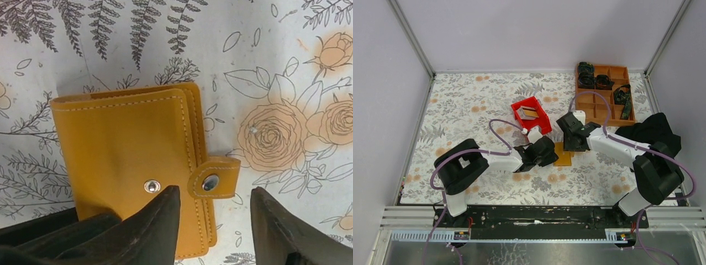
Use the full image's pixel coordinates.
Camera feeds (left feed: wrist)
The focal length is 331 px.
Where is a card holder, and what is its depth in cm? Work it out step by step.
Pixel: (120, 147)
Edge pixels: (70, 184), (239, 164)
Apparent size = sqrt((239 - 70)^2 + (184 - 164)^2) = 170 px
Actual size: about 9.1 cm
Distance from the camera = focal length * actual size / apparent size = 331 * 9.1 / 170 = 17.7 cm
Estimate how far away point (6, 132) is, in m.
0.18
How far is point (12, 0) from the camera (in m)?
0.16
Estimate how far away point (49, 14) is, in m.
0.16
